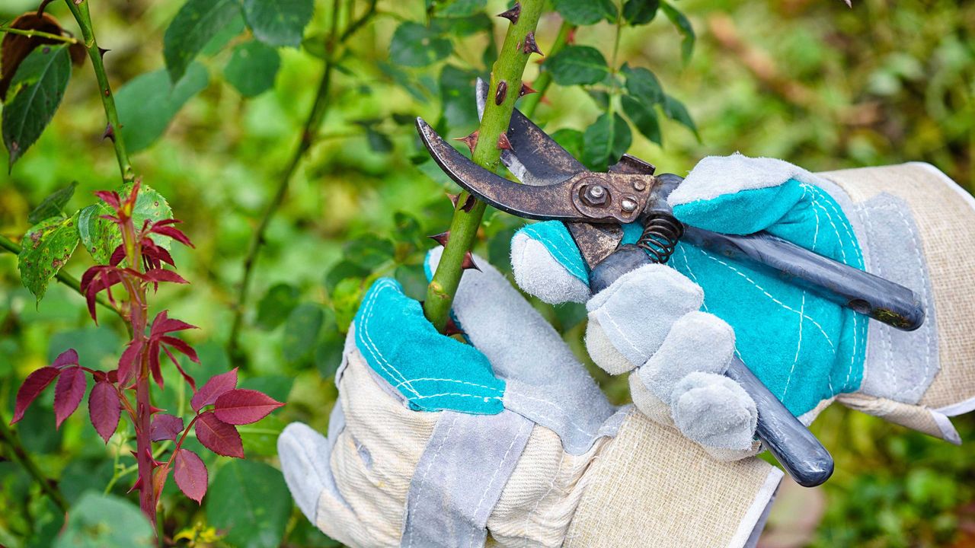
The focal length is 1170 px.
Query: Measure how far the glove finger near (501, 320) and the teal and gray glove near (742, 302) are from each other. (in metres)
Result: 0.103
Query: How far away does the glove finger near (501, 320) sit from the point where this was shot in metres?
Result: 0.511
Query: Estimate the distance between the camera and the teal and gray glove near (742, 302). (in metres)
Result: 0.484
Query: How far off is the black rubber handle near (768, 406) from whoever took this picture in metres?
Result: 0.448
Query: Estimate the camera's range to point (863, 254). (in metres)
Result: 0.501
